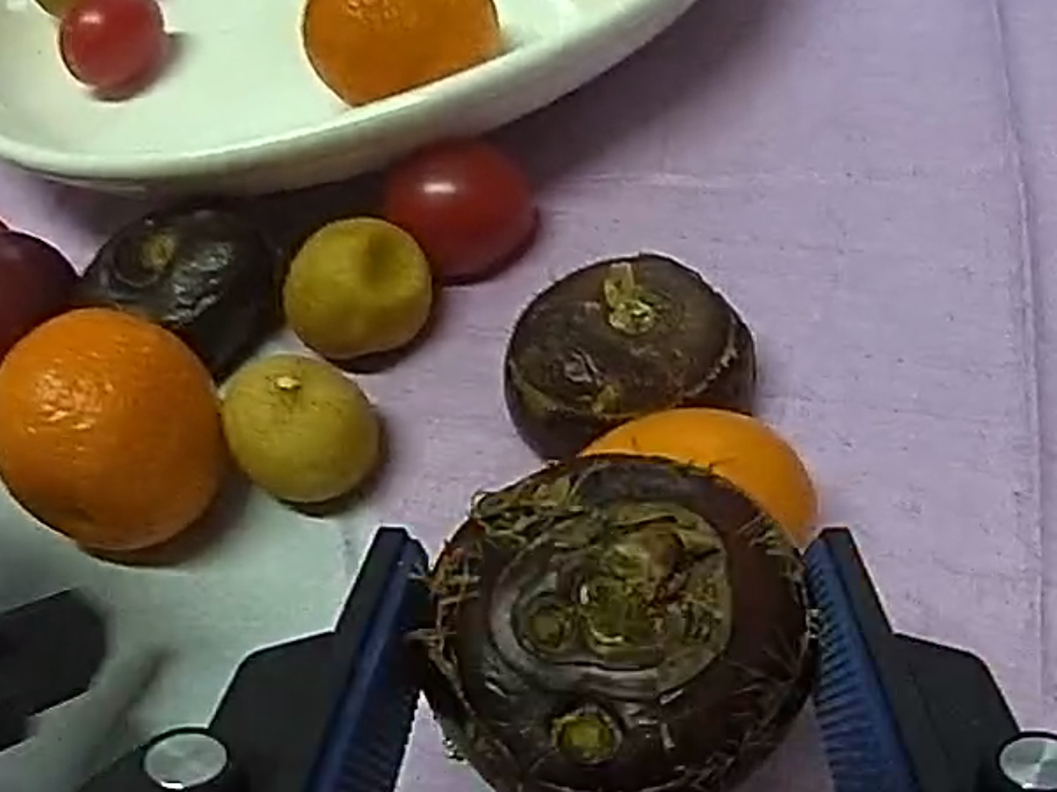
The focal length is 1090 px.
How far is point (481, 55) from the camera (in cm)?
23.5
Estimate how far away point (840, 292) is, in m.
0.20
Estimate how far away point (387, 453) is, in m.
0.20
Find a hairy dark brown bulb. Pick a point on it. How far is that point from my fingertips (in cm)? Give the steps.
Where the fingertips would meet: at (626, 583), depth ≈ 12.9 cm
Hairy dark brown bulb: at (622, 669), depth ≈ 10.4 cm
Forward = object depth - fingertip depth = 10.4 - 12.9 = -2.5 cm
Right of the fingertips ≈ -0.1 cm
Down from the fingertips ≈ 0.2 cm
Total distance = √(forward² + right² + down²) = √((-2.5)² + (-0.1)² + 0.2²) = 2.5 cm
